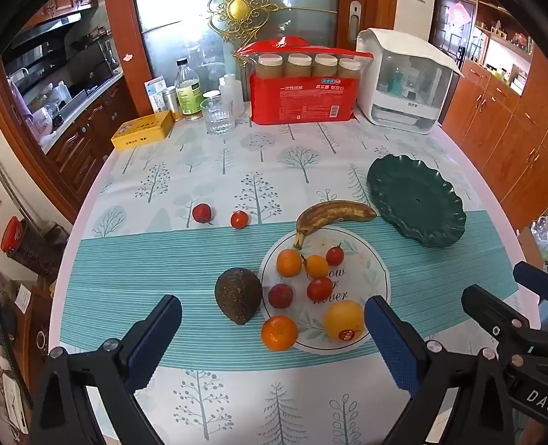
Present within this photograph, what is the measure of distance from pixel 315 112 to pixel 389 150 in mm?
218

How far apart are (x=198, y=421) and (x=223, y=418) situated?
0.037 m

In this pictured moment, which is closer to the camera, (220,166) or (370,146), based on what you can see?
(220,166)

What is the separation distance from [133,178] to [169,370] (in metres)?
0.437

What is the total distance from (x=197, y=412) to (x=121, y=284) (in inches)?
9.46

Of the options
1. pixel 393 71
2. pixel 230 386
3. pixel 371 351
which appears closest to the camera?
pixel 230 386

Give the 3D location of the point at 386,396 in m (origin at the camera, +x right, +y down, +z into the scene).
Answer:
(0.157, 0.234, 0.210)

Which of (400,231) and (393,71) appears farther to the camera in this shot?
(393,71)

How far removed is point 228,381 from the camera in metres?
0.235

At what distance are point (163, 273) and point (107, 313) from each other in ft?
0.428

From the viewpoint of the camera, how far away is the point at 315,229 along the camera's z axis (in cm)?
35.3

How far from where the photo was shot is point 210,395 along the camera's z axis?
0.726 ft

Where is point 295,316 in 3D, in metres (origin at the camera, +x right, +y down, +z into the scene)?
(0.030, 0.128, 0.289)

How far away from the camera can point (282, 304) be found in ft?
0.926

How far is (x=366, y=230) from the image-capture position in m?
0.369

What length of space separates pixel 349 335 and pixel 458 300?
0.241 metres

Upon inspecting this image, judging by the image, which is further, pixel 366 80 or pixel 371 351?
pixel 366 80

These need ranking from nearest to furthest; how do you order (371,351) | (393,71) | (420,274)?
(371,351) → (420,274) → (393,71)

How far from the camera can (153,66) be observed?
52.8 centimetres

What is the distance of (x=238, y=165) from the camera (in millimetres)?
469

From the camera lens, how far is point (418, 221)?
367mm

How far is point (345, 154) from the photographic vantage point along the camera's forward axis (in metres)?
0.492

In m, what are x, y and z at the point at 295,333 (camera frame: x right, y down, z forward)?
(0.027, 0.136, 0.252)
